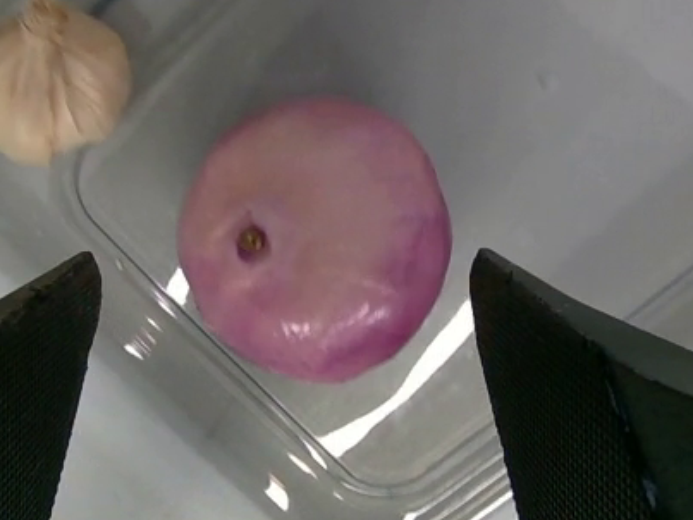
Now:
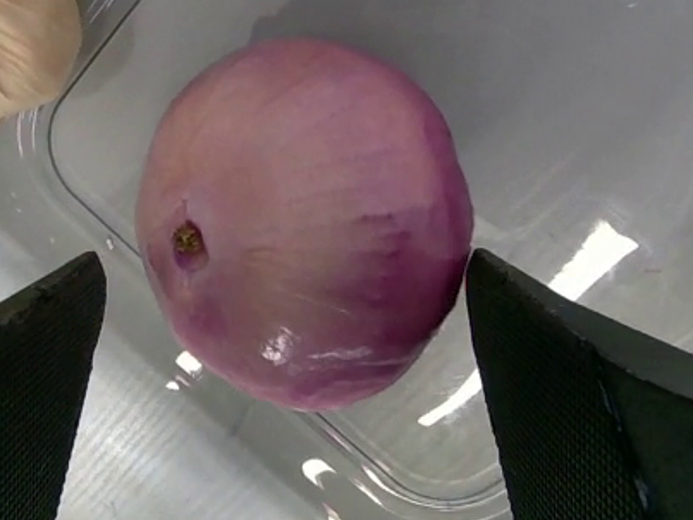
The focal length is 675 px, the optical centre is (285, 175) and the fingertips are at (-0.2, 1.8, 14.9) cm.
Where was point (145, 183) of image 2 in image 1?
[201, 200]
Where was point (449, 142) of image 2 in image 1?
[435, 177]
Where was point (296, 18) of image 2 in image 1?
[279, 89]
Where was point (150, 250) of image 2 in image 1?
[209, 250]
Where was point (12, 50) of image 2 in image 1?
[90, 96]
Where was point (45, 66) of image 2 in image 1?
[111, 111]
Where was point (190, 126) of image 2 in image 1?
[252, 154]
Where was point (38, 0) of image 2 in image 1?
[111, 59]
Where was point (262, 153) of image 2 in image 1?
[317, 174]
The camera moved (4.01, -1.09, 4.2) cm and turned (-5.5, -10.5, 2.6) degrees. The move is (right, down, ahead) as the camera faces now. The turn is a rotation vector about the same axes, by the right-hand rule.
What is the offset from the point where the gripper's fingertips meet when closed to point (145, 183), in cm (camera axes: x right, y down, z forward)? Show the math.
Same point in image 1: (201, 200)
Lens distortion: small
Corrected for the turn = (201, 200) rotated by (5.5, 10.5, -2.6) degrees = (325, 136)
Shift in x = 325 - 145 = 180 px
Pixels from centre = 325 - 285 = 40 px
Depth = (focal length * move right - pixels from centre * move ahead) / shift = (675 * 4.01 - 40 * 4.2) / 180 = (2706.75 - 168) / 180 = 2538.75 / 180 = 14.1 cm
Right of the camera = (x - centre x) * depth / focal length = (145 - 285) * 14.1 / 675 = -2.9 cm
Down from the camera = (y - centre y) * depth / focal length = (183 - 175) * 14.1 / 675 = 0.2 cm
Offset = (right, down, depth) - fingertips = (-2.9, 0.2, 14.1) - (-0.2, 1.8, 14.9) = (-2.7, -1.6, -0.8) cm
Between the fingers? maybe
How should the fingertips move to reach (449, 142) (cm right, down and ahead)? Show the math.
Same point in image 1: (435, 177)
Lens distortion: small
Corrected for the turn = (435, 177) rotated by (5.5, 10.5, -2.6) degrees = (572, 100)
Shift in x = 572 - 449 = 123 px
Pixels from centre = 572 - 285 = 287 px
Depth = (focal length * move right - pixels from centre * move ahead) / shift = (675 * 4.01 - 287 * 4.2) / 123 = (2706.75 - 1205.4) / 123 = 1501.35 / 123 = 12.2 cm
Right of the camera = (x - centre x) * depth / focal length = (449 - 285) * 12.2 / 675 = 3.0 cm
Down from the camera = (y - centre y) * depth / focal length = (142 - 175) * 12.2 / 675 = -0.6 cm
Offset = (right, down, depth) - fingertips = (3.0, -0.6, 12.2) - (-0.2, 1.8, 14.9) = (3.2, -2.4, -2.7) cm
Between the fingers? no
